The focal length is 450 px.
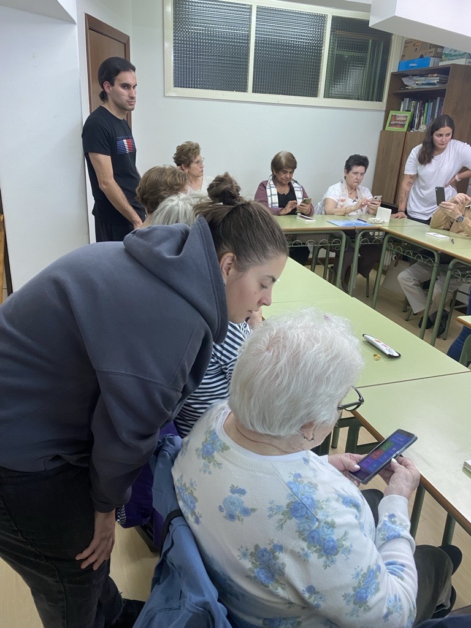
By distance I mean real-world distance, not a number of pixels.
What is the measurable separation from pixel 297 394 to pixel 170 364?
0.22m

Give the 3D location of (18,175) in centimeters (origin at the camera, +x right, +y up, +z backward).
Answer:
(-157, 100, -326)

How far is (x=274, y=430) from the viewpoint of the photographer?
78 centimetres

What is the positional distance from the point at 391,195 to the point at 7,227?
392cm

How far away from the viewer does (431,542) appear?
69.1 inches

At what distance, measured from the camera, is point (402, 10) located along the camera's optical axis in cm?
319

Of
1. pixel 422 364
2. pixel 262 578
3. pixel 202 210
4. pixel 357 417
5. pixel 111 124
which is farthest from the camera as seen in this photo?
pixel 111 124

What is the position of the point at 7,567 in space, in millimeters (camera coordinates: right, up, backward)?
(-812, -904, -1608)

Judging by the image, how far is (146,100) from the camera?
14.5 feet

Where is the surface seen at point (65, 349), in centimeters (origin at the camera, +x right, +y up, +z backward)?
(-29, -6, -78)

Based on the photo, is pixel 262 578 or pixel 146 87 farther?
pixel 146 87

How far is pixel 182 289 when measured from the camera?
0.75 meters

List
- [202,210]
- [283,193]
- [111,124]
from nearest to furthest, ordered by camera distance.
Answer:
[202,210], [111,124], [283,193]

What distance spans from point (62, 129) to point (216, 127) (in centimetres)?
189

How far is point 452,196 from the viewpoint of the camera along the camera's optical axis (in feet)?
13.6

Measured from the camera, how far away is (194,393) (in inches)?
51.9

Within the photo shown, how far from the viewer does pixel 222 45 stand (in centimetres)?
441

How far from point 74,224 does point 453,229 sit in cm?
307

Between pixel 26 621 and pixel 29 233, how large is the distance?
271 centimetres

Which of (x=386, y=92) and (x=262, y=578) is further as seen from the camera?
(x=386, y=92)

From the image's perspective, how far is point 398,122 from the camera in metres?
4.95

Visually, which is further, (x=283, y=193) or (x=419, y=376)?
(x=283, y=193)

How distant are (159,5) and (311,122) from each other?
1.88 metres
